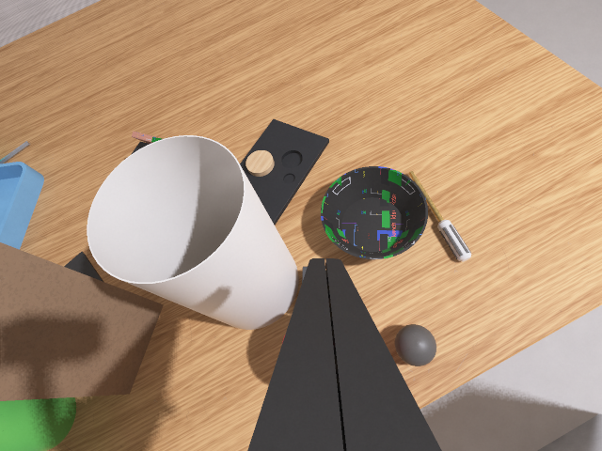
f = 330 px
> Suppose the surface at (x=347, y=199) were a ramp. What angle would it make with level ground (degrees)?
Approx. 58°
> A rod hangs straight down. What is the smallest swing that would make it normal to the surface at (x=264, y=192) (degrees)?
Approx. 0°
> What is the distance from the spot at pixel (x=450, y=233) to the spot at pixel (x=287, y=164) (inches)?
Approx. 10 inches
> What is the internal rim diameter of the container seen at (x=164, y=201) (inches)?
Approx. 5 inches
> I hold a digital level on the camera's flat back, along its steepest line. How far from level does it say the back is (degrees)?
Approx. 27°
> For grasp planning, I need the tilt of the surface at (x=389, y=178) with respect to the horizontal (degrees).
Approx. 64°
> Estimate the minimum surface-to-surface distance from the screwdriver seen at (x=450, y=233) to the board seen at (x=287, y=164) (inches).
Approx. 5 inches
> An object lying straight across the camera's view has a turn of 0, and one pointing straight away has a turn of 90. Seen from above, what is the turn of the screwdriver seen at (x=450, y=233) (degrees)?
Approx. 71°
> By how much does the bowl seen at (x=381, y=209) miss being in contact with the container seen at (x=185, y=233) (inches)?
Approx. 2 inches
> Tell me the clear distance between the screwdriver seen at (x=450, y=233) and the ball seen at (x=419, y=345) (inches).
Approx. 4 inches
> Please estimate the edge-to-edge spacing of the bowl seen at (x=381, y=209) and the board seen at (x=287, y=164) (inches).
Approx. 3 inches
